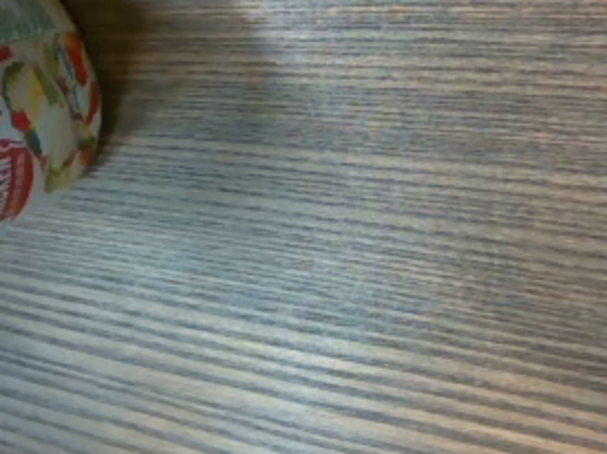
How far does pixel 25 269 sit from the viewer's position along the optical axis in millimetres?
211

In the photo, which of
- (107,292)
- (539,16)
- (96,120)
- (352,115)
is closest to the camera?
(539,16)

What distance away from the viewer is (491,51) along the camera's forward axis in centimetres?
13.1

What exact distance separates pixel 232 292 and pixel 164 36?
0.211ft

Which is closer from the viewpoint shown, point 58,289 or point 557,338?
point 557,338

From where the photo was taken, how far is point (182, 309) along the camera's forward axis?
19.0 centimetres

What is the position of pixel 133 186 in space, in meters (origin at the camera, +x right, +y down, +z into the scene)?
(-0.043, -0.010, 0.180)

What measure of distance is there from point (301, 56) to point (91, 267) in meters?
0.091

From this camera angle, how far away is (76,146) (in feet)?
0.534

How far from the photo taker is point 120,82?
6.62 inches

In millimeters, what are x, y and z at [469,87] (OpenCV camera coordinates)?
(31, -26, 136)

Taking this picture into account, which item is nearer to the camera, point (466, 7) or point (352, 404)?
point (466, 7)

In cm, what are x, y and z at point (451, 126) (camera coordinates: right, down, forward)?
(2.9, -2.0, 14.0)

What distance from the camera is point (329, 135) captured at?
15.2cm

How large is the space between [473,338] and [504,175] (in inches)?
1.50

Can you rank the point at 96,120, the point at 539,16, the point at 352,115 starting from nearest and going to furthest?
the point at 539,16
the point at 352,115
the point at 96,120

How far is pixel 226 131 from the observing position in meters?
0.162

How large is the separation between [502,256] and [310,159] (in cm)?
4.5

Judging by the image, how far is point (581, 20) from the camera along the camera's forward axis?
0.123m

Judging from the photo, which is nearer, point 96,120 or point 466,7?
point 466,7

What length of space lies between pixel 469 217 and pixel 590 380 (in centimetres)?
4.2

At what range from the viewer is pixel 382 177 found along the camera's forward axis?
5.93 inches

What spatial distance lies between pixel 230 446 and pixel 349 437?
0.039 meters
